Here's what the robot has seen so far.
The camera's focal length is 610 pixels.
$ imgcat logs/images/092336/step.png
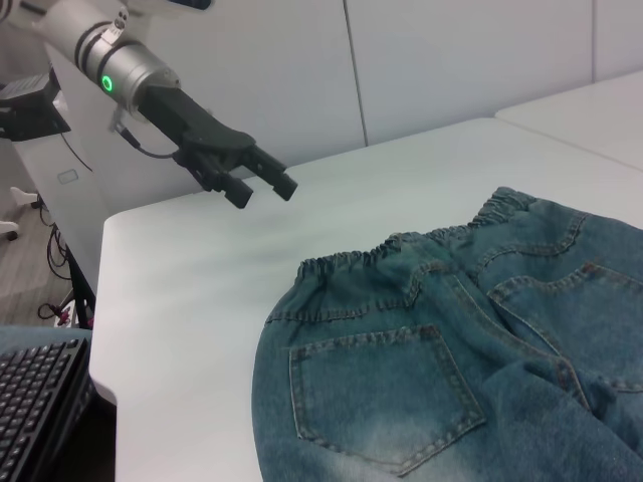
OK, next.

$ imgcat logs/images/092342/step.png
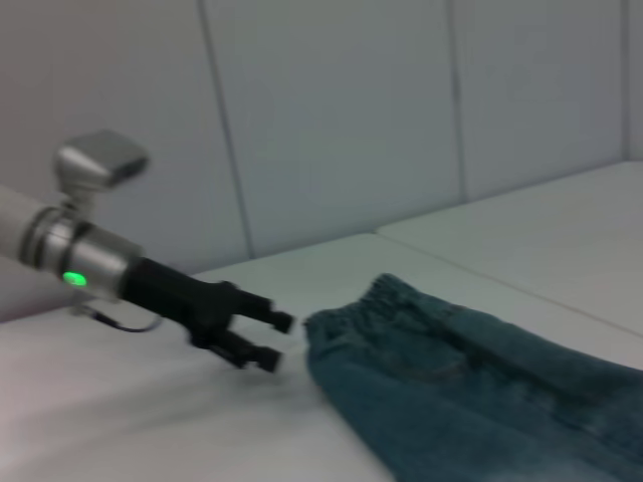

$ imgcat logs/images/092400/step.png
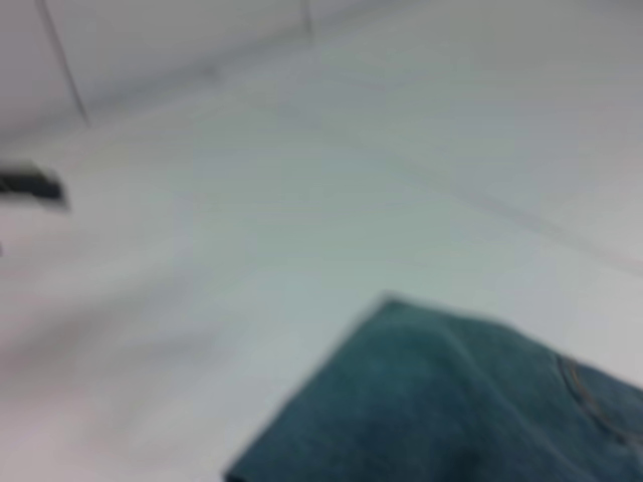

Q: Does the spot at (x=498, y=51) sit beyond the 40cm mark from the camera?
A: yes
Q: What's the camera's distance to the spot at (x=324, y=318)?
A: 45.9cm
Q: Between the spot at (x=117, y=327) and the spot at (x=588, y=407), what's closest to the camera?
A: the spot at (x=588, y=407)
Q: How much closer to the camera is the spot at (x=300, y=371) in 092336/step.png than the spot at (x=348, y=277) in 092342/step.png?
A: 31.2cm
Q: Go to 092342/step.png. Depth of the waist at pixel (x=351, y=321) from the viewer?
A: 59.6cm
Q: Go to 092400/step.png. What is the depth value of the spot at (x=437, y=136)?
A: 69.0cm
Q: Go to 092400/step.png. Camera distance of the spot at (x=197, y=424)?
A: 39.0cm
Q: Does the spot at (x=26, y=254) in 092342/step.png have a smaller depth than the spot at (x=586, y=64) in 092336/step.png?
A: yes
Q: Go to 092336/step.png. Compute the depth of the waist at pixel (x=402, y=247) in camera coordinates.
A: 55.1cm
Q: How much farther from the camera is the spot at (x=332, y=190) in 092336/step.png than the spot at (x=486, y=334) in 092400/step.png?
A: 37.2cm
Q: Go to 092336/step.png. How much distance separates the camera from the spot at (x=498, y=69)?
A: 91.1cm
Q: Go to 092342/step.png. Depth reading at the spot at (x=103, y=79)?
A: 75.7cm
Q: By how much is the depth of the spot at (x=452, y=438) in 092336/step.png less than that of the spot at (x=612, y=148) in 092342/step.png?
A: 72.2cm
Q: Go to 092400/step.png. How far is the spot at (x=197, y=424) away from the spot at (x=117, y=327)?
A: 12.9cm
